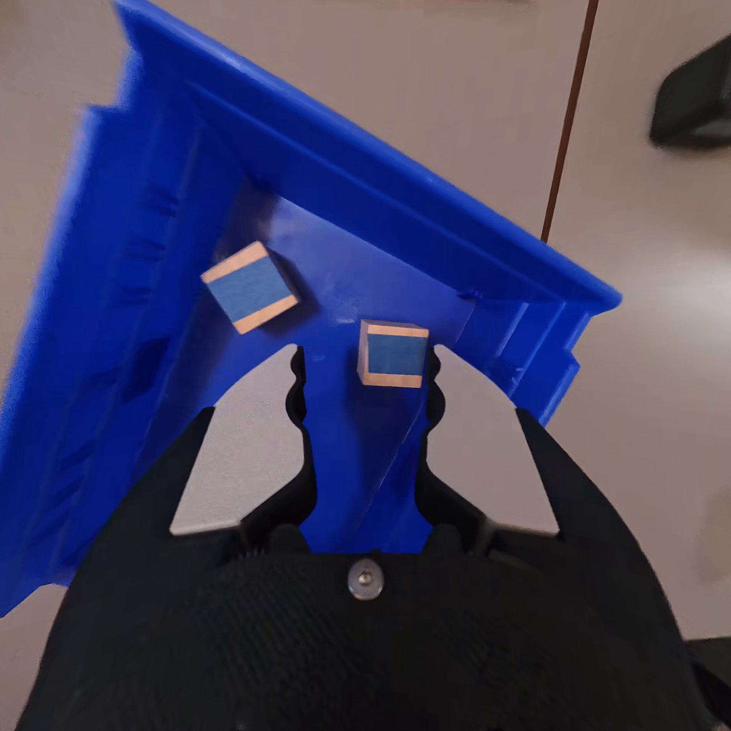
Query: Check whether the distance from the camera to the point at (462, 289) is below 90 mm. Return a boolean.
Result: false
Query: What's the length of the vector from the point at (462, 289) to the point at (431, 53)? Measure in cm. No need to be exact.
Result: That's roughly 15 cm.
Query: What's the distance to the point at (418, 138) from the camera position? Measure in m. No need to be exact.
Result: Maybe 0.20 m.
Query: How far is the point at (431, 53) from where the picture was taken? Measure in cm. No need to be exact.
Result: Roughly 19 cm.
